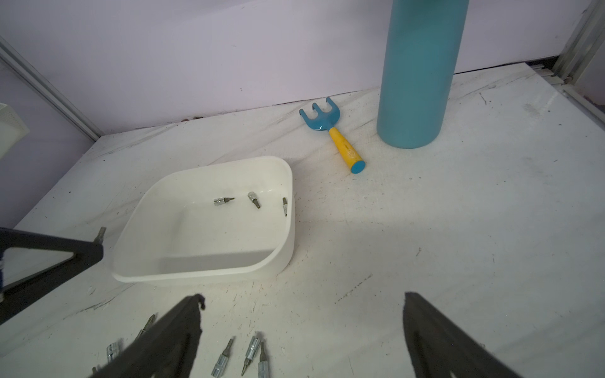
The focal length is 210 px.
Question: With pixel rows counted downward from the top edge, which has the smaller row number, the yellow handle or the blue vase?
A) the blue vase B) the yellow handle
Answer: A

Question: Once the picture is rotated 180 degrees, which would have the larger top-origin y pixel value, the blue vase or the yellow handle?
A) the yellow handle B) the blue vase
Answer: B

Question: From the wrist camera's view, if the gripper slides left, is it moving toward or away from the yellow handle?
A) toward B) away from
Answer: B

